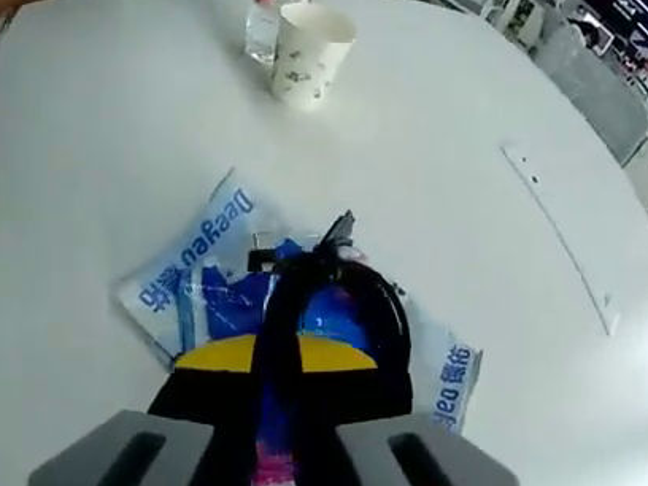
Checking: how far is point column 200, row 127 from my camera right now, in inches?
9.5 in
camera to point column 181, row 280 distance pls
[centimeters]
16.9 cm
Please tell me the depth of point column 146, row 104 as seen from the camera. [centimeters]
23.6 cm
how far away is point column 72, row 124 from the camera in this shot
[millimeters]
201 mm
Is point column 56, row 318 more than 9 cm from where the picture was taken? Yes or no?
Yes
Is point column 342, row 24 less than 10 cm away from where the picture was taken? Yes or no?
No
